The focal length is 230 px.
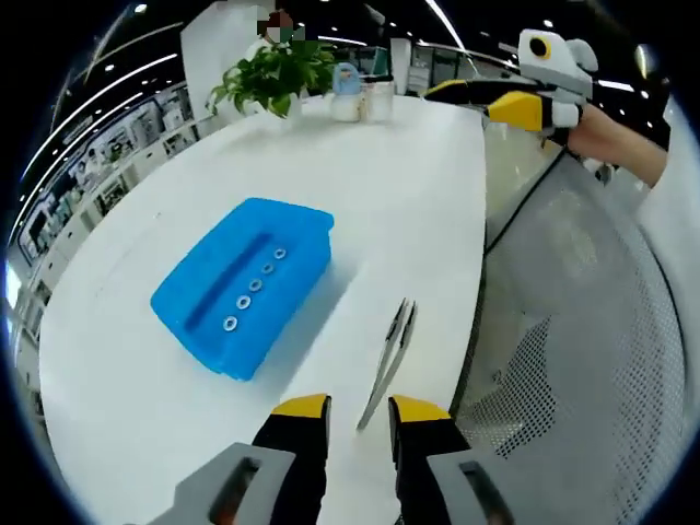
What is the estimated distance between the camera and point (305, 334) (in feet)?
0.63

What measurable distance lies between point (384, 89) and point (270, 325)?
0.68 m

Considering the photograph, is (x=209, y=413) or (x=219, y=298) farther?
(x=219, y=298)

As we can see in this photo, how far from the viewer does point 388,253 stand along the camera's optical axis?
251 mm

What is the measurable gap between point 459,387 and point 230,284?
0.815 feet

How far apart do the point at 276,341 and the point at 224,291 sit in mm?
87

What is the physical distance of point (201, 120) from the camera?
172.9 cm

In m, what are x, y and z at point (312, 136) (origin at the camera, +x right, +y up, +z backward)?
(-0.136, 0.392, -0.512)

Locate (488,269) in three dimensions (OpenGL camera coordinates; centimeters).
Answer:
(15.1, 1.7, -24.9)

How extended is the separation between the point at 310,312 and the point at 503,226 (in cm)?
26.0

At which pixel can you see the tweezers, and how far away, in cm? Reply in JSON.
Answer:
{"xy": [391, 339], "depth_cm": 19.0}

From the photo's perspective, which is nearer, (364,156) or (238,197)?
(238,197)

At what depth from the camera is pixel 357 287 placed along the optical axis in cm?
22.3

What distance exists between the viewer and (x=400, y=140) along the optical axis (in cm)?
48.5

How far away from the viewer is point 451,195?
33.1cm

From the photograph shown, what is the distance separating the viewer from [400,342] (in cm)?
18.8

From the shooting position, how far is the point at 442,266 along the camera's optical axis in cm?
24.0

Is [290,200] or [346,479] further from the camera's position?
[290,200]
